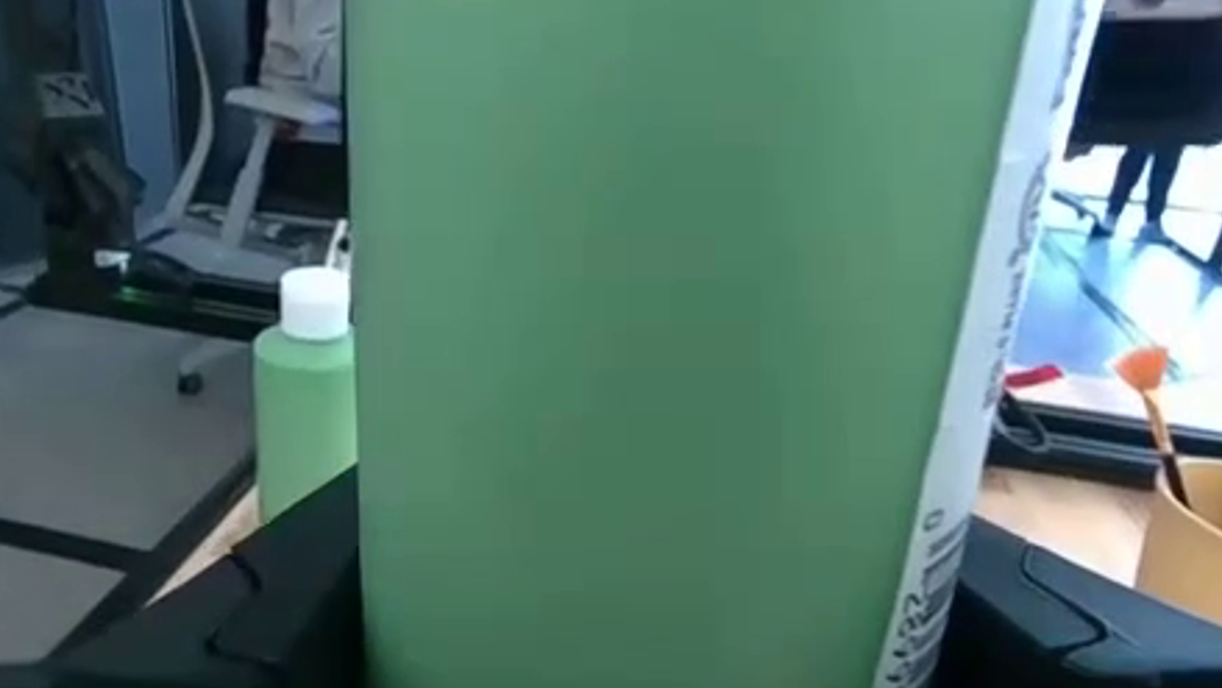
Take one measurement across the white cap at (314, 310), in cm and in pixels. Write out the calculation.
Actual span ≈ 3.0 cm
Edges: (314, 268), (314, 341)
Span in pixels = 341 - 268 = 73 px
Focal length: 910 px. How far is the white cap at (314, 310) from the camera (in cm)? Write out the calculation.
Distance = focal length * actual span / span in pixels = 910 * 3.0 / 73 = 37.4 cm
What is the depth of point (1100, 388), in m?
0.723
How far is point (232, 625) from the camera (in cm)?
6.3
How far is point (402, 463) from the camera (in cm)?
6.3
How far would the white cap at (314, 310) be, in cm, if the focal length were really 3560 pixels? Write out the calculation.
Distance = focal length * actual span / span in pixels = 3560 * 3.0 / 73 = 146.3 cm
